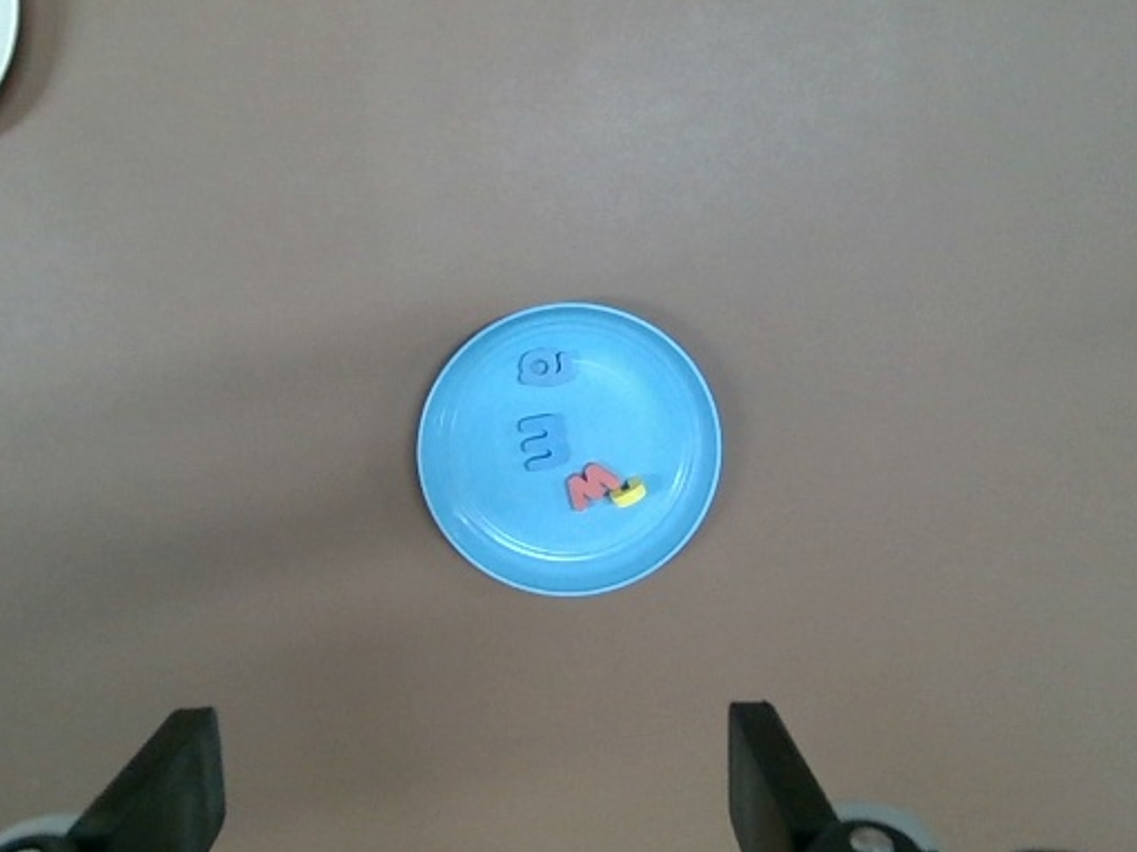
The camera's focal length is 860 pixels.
depth to the blue plate at 570,432 - 58 cm.
the blue plate at 570,432 width across - 20 cm.
